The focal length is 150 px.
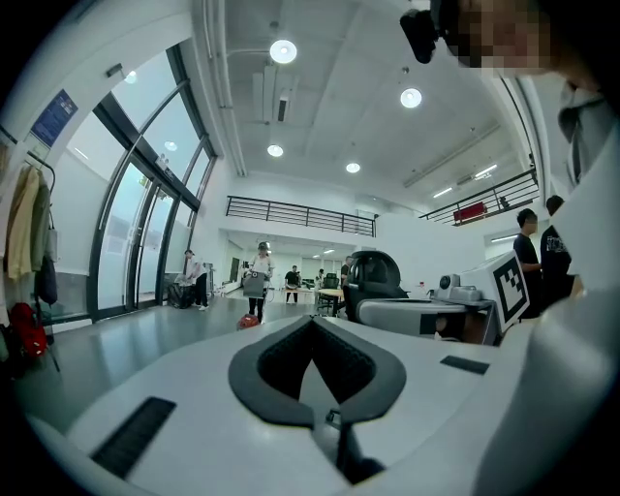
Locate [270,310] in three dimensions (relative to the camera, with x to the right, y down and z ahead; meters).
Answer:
(-1.104, 1.853, 3.842)

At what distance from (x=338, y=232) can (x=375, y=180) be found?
3.46m

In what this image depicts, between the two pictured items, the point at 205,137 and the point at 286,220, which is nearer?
the point at 205,137

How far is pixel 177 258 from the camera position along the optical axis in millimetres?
2979

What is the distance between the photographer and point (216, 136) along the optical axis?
317.1cm

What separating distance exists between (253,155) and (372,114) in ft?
15.62

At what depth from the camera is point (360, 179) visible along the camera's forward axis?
21.197 feet

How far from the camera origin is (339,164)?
6.15 meters

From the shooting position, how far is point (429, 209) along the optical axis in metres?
7.55

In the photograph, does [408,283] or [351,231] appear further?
[351,231]

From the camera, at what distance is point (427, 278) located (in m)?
3.47

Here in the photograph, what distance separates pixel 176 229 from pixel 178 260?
0.82 meters

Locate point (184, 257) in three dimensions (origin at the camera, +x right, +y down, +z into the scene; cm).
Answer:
(-345.6, 34.3, 330.3)

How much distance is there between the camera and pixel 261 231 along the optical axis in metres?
5.19

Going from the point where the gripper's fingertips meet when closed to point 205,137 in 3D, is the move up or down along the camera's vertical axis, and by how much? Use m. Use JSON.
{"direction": "up", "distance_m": 3.090}

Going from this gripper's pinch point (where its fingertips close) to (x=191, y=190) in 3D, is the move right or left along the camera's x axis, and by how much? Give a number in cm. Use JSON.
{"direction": "left", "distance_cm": 323.2}

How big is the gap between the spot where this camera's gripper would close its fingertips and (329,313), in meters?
4.33

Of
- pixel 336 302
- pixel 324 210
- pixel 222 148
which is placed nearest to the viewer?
pixel 336 302

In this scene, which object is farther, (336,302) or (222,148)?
(222,148)

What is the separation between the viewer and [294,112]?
12.240 ft

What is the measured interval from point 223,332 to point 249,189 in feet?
16.86

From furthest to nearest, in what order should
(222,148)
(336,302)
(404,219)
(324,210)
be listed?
(324,210), (404,219), (222,148), (336,302)

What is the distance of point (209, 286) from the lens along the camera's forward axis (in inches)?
162.10

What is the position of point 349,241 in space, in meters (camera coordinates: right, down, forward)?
(1.639, -0.131, 6.000)

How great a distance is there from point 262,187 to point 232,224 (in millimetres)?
1925

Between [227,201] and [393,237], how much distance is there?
6.51m

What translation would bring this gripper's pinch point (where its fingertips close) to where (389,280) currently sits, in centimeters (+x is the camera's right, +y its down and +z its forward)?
(32.7, 9.7, 45.1)
